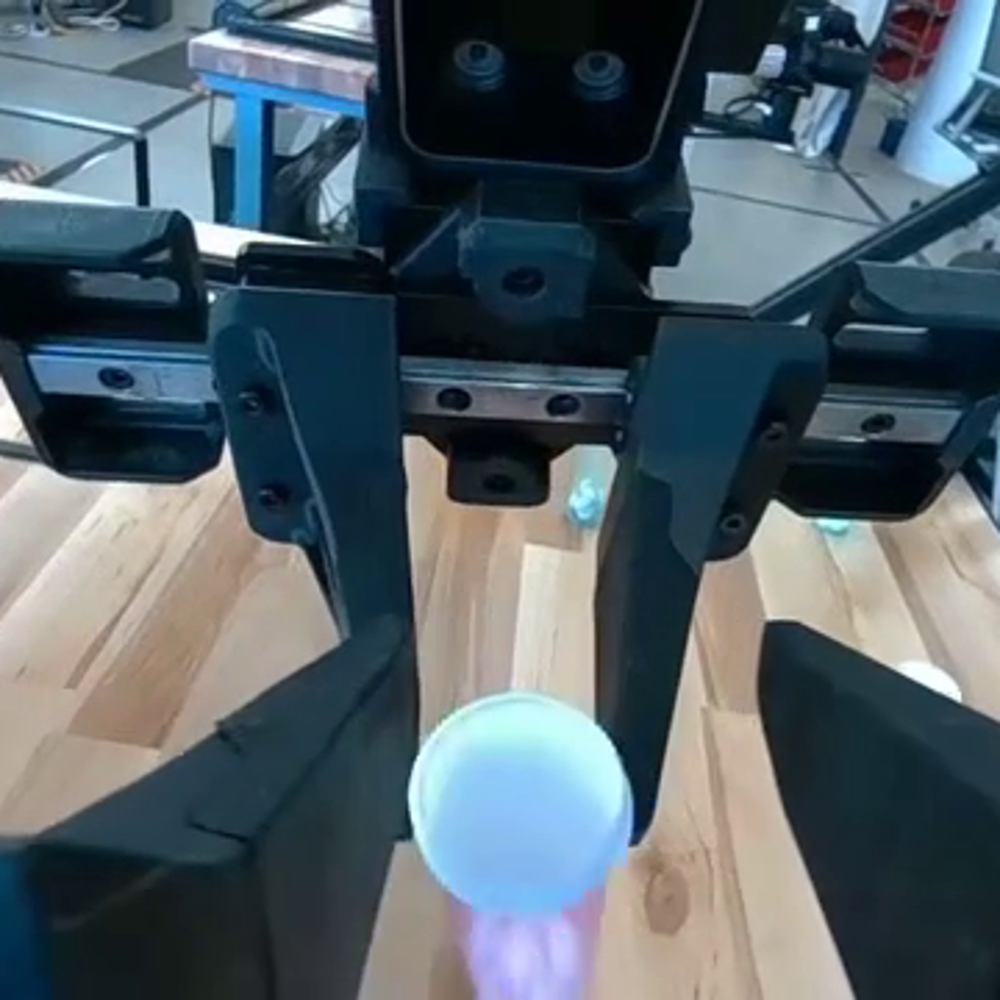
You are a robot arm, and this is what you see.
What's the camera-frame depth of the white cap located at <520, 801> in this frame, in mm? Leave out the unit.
99
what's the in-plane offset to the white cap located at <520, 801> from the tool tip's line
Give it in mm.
left 10, down 9
